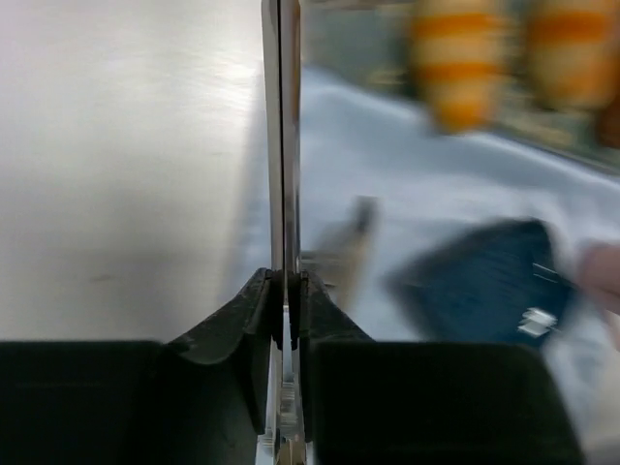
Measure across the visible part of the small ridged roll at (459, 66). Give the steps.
Physical span ≈ 6.0 cm
Edges: (411, 66), (502, 66)
Apparent span = 502 − 411 = 91 px
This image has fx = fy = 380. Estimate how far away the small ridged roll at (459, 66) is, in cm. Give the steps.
Depth = focal length × physical span ÷ apparent span = 380 × 6.0 ÷ 91 = 25.1 cm
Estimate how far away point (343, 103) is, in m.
0.258
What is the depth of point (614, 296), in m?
0.377
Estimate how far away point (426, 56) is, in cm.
25.0
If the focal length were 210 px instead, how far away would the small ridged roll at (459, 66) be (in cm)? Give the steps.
Depth = focal length × physical span ÷ apparent span = 210 × 6.0 ÷ 91 = 13.8 cm
